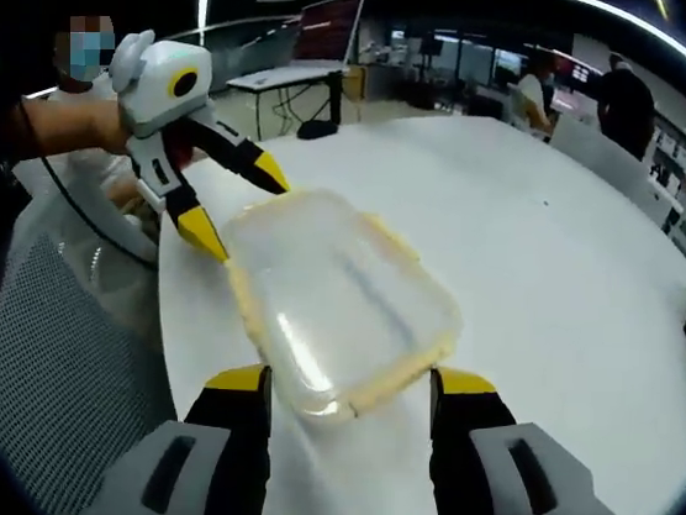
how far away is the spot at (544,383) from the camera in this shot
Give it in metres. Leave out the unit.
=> 0.156
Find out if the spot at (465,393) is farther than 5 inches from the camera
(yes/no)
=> no
